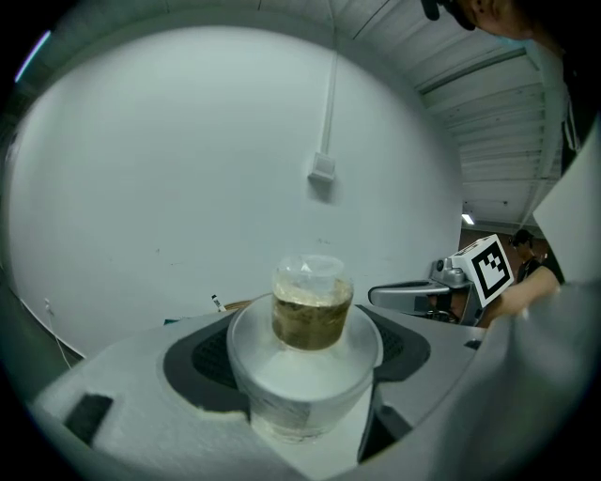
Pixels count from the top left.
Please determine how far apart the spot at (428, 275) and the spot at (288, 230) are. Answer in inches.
roughly 47.5 in
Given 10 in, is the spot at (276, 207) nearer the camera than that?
no
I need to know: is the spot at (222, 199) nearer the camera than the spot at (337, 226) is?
yes
